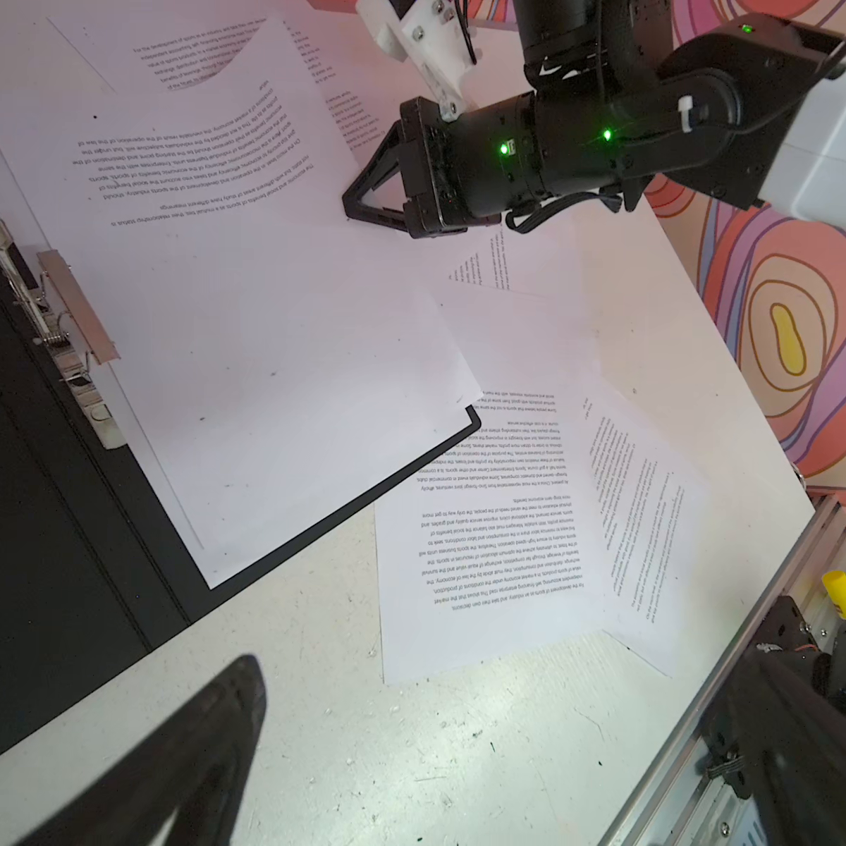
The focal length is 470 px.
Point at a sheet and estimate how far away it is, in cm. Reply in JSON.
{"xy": [290, 368], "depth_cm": 33.5}
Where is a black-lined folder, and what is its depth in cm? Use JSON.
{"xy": [8, 574], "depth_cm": 23.3}
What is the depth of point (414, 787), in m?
0.296
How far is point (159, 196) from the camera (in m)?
0.326
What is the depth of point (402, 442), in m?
0.361
